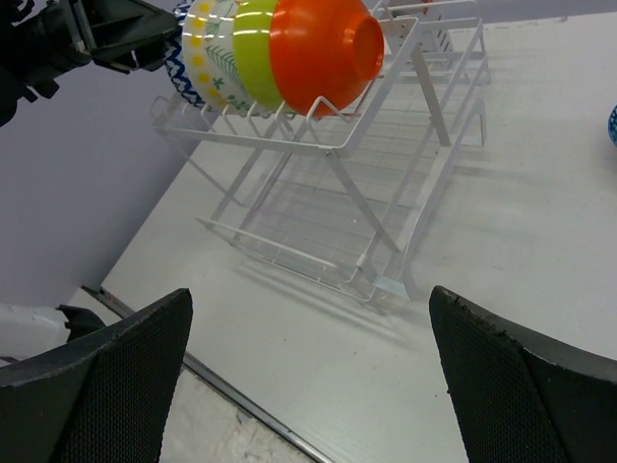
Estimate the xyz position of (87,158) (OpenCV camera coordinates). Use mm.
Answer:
(-440, -146, 799)

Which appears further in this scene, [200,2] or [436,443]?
[436,443]

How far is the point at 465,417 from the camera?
11.2cm

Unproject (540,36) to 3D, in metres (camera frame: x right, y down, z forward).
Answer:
(0.352, -0.297, 0.598)

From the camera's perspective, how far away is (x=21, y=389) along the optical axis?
0.06 meters

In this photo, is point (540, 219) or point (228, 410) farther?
point (228, 410)

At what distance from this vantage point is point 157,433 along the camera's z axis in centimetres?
11.3

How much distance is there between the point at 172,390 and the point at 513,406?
97 mm

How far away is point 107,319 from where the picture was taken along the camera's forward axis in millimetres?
745

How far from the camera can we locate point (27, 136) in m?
0.72

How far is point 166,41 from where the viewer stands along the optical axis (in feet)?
1.27

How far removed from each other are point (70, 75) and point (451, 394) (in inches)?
33.91

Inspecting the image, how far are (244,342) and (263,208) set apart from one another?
237mm

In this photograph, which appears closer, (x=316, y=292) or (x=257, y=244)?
(x=316, y=292)

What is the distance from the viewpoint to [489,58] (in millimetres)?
626

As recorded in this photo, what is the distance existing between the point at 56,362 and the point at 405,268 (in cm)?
46.3

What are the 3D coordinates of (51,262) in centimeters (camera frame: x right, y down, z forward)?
(-50.8, 6.0, 79.0)

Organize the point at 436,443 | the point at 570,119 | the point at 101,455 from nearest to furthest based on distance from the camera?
the point at 101,455 < the point at 436,443 < the point at 570,119

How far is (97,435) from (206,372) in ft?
1.74

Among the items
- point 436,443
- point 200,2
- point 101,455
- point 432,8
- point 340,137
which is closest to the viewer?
point 101,455

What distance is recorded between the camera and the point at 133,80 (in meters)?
0.83

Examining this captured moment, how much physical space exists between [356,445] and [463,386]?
368 mm

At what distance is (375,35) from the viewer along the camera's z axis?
1.042 feet
